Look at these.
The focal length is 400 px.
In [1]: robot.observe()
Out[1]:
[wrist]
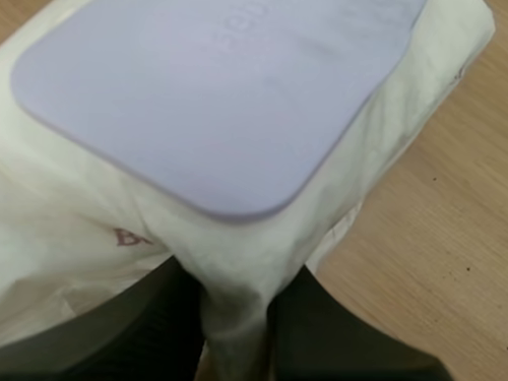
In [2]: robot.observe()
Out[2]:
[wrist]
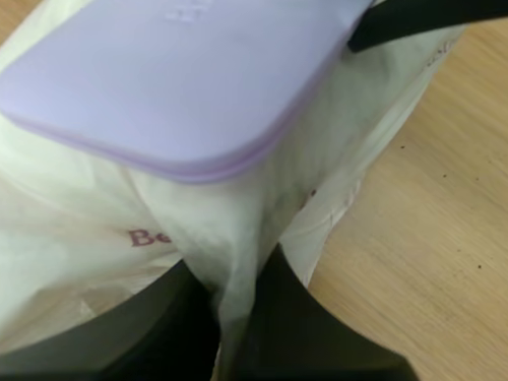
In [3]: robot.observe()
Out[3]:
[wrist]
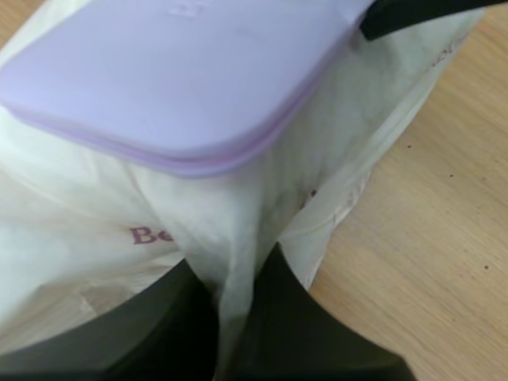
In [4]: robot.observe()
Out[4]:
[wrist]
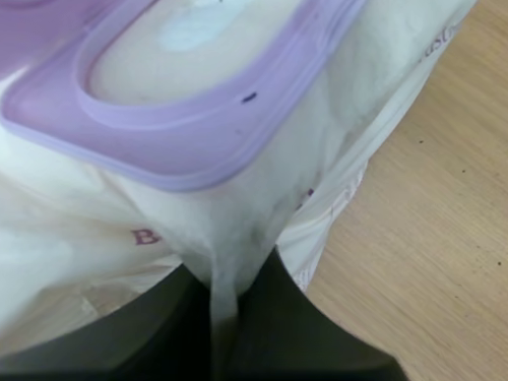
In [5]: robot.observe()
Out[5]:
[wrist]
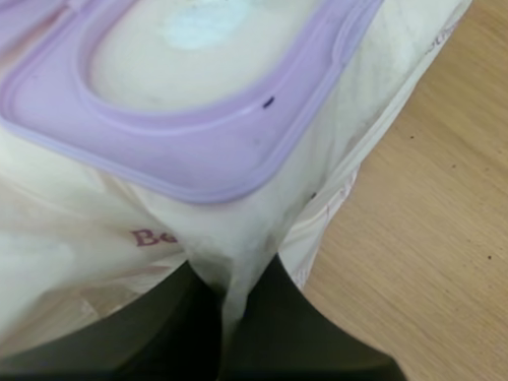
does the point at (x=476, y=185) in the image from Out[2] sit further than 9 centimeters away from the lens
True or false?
true
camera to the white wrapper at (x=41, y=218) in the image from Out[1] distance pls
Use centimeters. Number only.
10.5
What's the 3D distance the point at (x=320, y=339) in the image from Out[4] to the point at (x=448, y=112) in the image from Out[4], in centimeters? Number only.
15.8
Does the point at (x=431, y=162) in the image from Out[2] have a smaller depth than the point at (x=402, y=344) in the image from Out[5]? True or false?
false
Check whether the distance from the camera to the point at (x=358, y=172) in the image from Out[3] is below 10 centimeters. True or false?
false
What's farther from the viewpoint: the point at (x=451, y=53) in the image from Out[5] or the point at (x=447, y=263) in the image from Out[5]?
point at (x=451, y=53) in the image from Out[5]
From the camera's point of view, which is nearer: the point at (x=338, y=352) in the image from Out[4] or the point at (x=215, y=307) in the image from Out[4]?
point at (x=338, y=352) in the image from Out[4]
